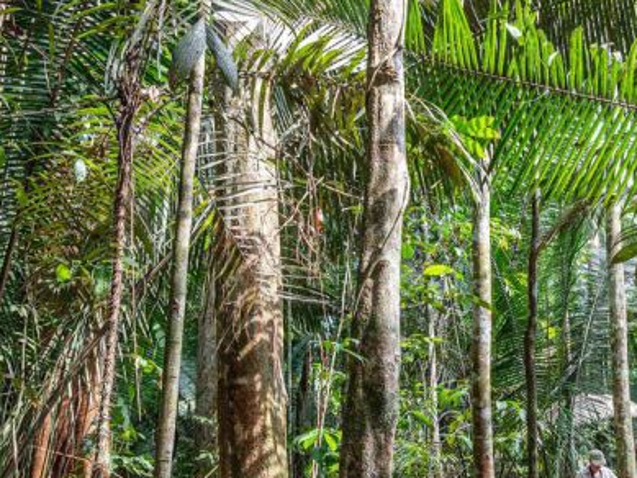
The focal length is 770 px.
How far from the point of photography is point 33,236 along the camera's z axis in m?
4.46

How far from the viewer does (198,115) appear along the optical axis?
2845 mm

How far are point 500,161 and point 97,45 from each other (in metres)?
2.68

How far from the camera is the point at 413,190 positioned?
453cm

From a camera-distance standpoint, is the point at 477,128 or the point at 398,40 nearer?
the point at 398,40

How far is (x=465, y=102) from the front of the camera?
4.53 metres

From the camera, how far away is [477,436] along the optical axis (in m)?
6.03

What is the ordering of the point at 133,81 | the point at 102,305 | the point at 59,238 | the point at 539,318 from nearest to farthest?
the point at 133,81
the point at 102,305
the point at 59,238
the point at 539,318

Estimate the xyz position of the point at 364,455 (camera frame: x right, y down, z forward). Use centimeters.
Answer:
(16, 76, 266)

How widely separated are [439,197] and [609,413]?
11.3 m

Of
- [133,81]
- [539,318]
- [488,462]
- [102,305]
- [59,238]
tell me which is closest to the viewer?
[133,81]

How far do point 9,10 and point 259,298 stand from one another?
177cm

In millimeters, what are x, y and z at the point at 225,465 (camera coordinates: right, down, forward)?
(-493, 1218, 4118)

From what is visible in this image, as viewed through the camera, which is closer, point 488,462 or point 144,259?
point 144,259

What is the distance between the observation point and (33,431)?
3.55 meters

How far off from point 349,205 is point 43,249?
177cm

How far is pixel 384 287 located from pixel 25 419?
2.82 m

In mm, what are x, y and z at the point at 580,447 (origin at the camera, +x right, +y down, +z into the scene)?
(4946, 3941, 13897)

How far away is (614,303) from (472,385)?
3.06m

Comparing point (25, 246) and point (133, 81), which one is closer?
point (133, 81)

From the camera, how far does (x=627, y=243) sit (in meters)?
5.84

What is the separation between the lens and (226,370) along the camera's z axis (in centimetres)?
420

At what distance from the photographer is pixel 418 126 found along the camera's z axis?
389 centimetres
